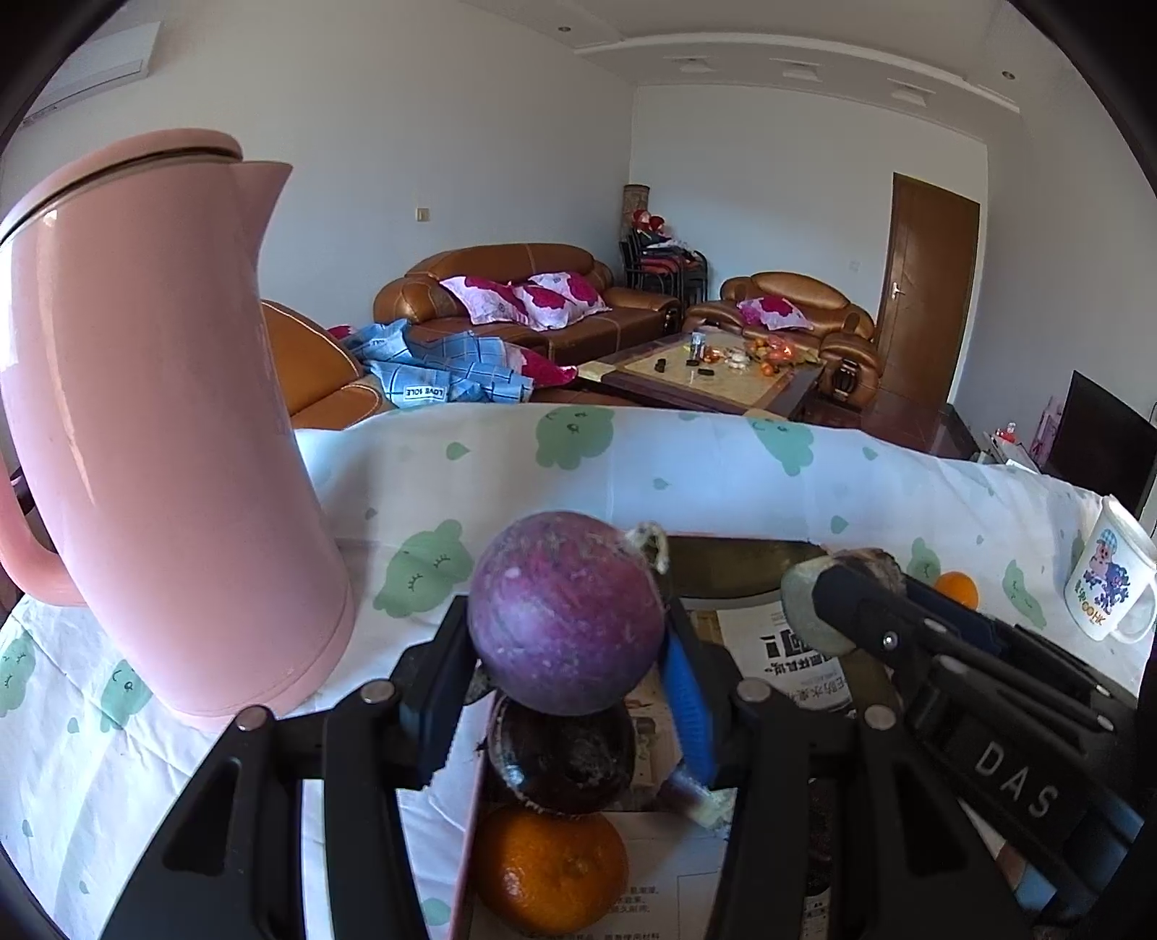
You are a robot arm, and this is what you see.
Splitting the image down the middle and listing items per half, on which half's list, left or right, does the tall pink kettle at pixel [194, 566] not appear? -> right
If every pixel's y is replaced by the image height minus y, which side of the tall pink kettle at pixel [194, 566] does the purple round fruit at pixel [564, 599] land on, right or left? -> right
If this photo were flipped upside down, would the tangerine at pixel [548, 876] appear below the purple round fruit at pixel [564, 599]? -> no
